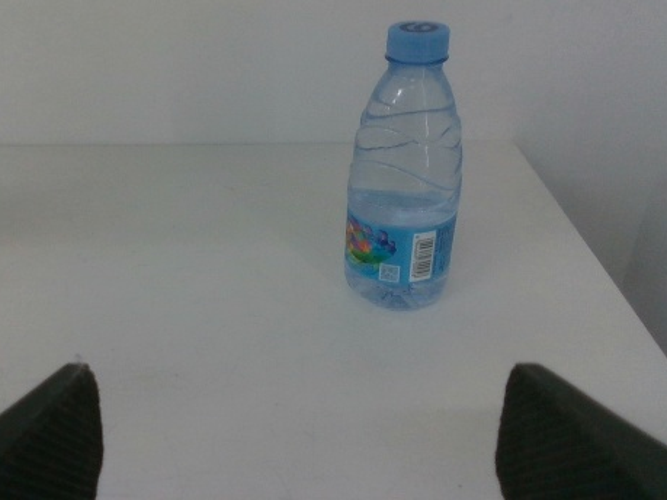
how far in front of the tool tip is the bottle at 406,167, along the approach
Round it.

25 centimeters ahead.

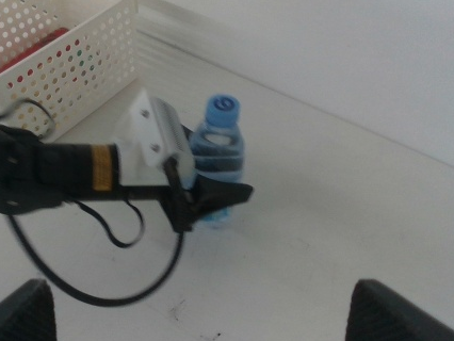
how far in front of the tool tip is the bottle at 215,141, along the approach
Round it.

34 centimeters ahead.

